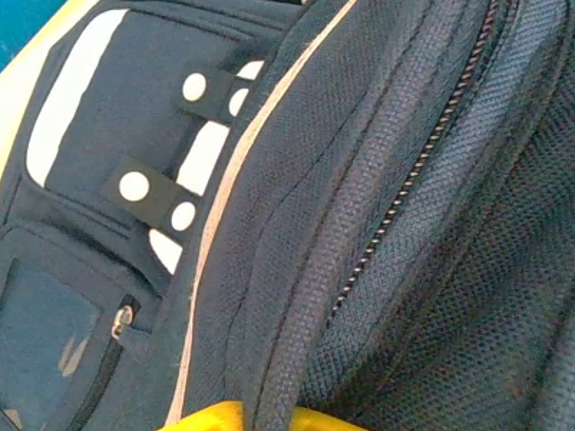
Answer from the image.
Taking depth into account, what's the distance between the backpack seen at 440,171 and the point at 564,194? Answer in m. Just about 0.017 m.
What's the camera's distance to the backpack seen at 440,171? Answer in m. Its depth is about 0.083 m.
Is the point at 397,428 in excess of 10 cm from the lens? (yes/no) No.
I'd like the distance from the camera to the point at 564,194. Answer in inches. Roughly 3.2 in.
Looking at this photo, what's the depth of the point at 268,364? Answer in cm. About 7.5 cm.
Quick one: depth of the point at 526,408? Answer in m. The point at 526,408 sits about 0.071 m away.
